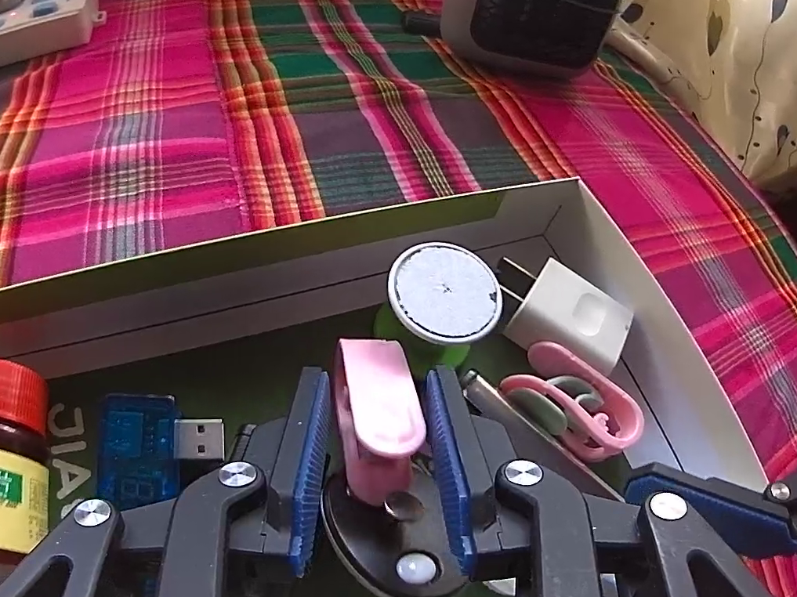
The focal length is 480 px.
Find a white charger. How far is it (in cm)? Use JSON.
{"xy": [567, 324], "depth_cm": 15.2}
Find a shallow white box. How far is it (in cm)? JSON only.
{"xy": [678, 374], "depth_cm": 14.7}
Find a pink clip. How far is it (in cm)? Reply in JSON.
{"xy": [379, 407], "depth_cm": 11.7}
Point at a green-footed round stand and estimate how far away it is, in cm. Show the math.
Position in the image: (443, 293)
Endpoints: (393, 264), (473, 343)
Apparent span = √((473 - 393)² + (343 - 264)²) = 112 px
True span ≈ 3.3 cm
Depth = focal length · true span / apparent span = 480 · 3.3 / 112 = 14.1 cm
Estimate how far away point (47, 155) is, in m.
0.186
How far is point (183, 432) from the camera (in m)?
0.122
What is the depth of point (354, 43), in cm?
29.3
